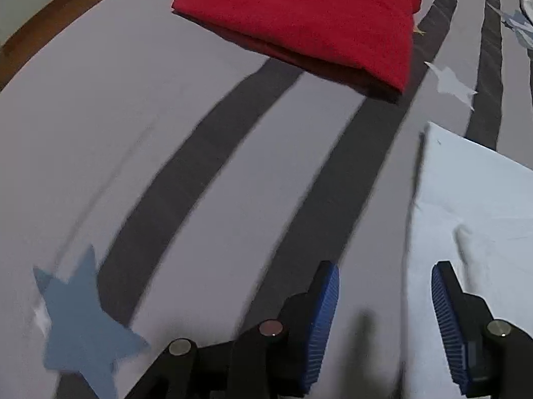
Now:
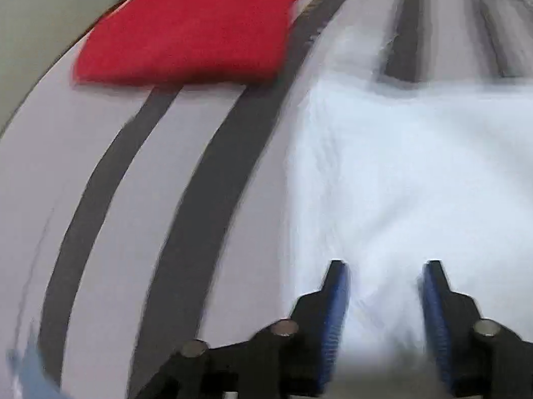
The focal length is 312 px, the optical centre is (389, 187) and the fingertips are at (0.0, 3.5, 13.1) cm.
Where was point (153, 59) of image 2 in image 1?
[274, 24]
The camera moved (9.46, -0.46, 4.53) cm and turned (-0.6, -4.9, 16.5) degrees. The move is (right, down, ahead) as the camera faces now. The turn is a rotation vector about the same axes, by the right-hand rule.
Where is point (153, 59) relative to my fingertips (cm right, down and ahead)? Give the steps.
Match in image 1: (274, 24)
Lens distortion: too large to triangulate
Estimated depth ~ 18.7 cm
Right of the camera ~ -19.7 cm
Down from the camera ~ -10.7 cm
Offset = (right, down, depth) - fingertips = (-19.7, -10.7, 18.7) - (0.0, 3.5, 13.1) = (-19.7, -14.2, 5.6) cm
Would closing now pinch that exact spot? no
